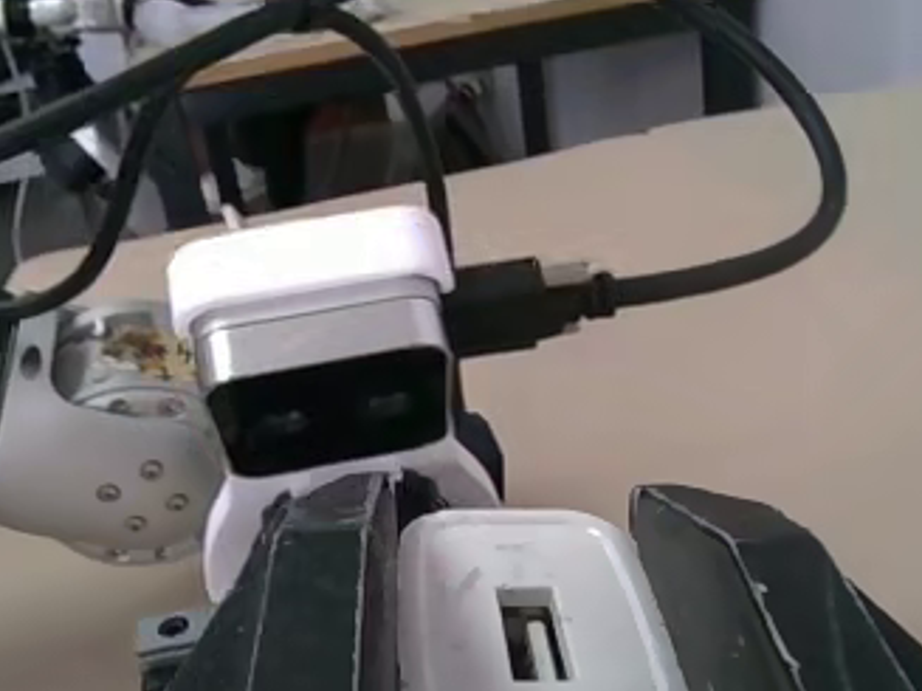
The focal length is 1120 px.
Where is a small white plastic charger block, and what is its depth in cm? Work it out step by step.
Position in the image: (255, 266)
Edge pixels: (170, 288), (443, 243)
Span in the image = √((443 - 170)² + (288 - 243)²) = 277 px
Real span ≈ 4.7 cm
Depth = focal length · real span / span in the image = 1120 · 4.7 / 277 = 19.0 cm
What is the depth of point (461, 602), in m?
0.093
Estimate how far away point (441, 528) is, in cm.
10.3
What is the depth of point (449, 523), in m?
0.104
